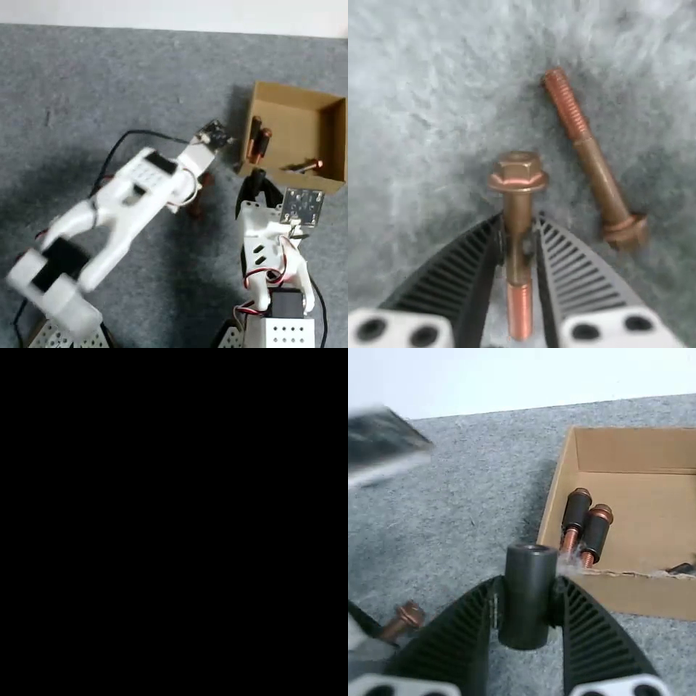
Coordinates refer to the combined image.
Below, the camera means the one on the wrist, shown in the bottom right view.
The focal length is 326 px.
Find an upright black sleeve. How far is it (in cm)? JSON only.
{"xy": [527, 603], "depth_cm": 11.7}
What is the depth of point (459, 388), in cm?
41.9
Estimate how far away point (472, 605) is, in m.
0.104
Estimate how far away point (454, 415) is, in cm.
44.3
